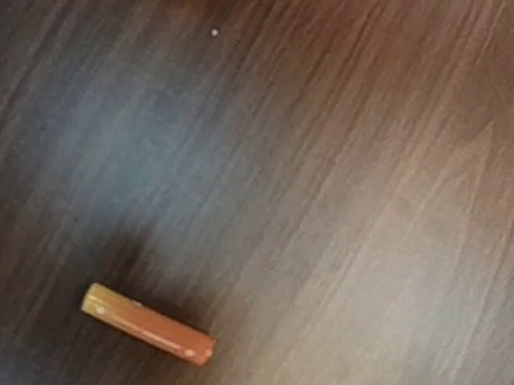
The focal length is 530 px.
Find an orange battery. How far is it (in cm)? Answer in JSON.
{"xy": [148, 322], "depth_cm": 15.9}
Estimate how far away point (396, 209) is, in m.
0.183
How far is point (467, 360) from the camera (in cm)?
17.6
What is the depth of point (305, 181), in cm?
18.1
